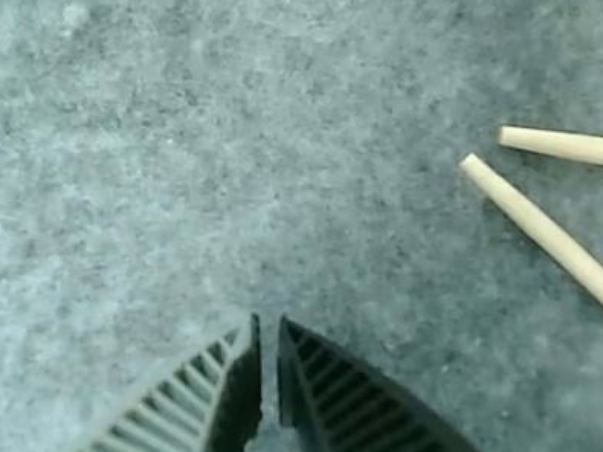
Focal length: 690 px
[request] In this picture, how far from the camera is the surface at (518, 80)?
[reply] About 5.3 inches.
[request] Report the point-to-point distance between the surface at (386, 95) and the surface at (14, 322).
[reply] About 3.2 inches.
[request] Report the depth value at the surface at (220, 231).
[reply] About 5.1 inches.
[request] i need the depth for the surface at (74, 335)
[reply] About 5.0 inches.
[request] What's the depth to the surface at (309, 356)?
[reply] About 4.5 inches.
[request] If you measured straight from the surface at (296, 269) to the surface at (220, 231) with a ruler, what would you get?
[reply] About 0.6 inches.
